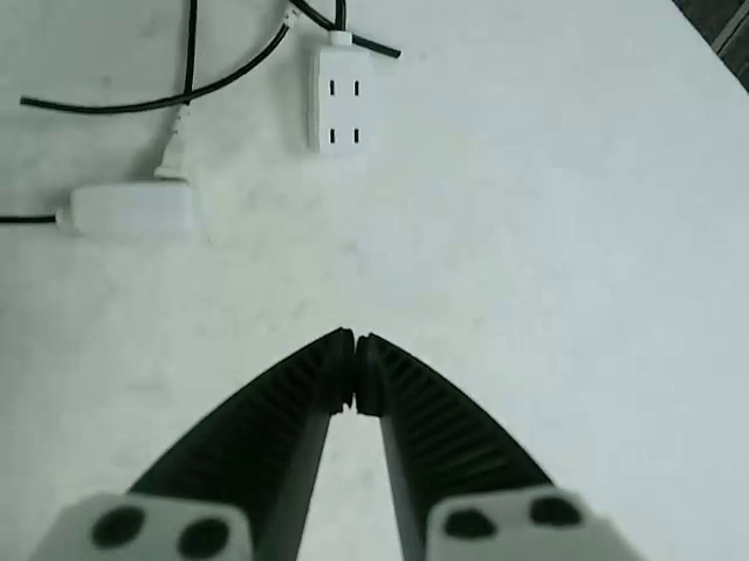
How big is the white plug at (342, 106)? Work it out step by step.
Physical span: about 6.4 cm
Opposite edges: (342, 32), (342, 154)
Span in the image = 154 - 32 = 122 px
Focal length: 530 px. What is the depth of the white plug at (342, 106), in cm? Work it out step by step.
Distance from the camera = focal length * physical span / span in the image = 530 * 6.4 / 122 = 27.8 cm
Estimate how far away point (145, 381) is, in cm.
26.2
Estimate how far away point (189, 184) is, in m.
0.268
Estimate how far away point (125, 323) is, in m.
0.260
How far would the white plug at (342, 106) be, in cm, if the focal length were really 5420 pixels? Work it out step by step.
Distance from the camera = focal length * physical span / span in the image = 5420 * 6.4 / 122 = 284.3 cm
